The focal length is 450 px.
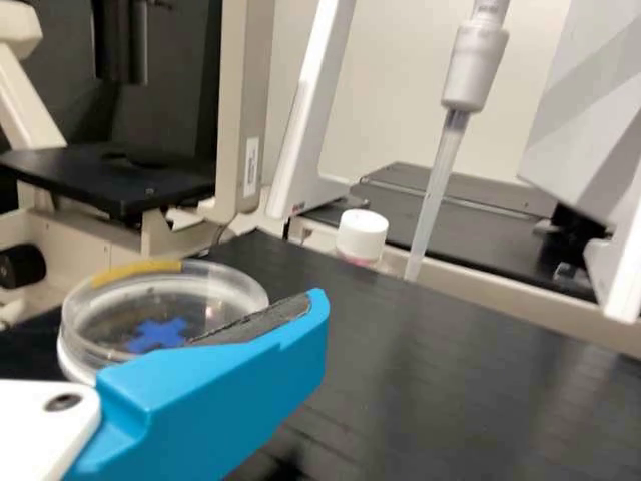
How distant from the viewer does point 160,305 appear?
0.813 feet

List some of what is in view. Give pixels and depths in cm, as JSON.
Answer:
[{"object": "white printed label", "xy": [249, 165], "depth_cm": 42.0}]

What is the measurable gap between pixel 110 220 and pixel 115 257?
0.206ft

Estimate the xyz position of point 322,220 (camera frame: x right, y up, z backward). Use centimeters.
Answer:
(0.2, 2.0, -48.2)

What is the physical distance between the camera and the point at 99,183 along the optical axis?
41.8 cm

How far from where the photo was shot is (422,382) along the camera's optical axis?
0.243 metres

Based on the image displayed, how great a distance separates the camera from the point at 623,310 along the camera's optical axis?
0.316m

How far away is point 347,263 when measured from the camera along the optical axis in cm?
38.3

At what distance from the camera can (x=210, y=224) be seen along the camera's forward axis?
0.501 m

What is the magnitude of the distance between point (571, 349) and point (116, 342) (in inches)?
10.90

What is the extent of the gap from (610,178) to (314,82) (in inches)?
10.87

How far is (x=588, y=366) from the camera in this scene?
28.3 cm

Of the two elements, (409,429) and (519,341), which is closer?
(409,429)

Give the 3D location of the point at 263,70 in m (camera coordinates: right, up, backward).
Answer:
(-0.050, 0.150, -0.401)

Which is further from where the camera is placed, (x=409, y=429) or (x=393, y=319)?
(x=393, y=319)

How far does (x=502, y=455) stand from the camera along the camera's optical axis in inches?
7.90

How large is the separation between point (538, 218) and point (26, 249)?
63.5 cm

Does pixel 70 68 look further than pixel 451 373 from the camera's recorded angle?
Yes
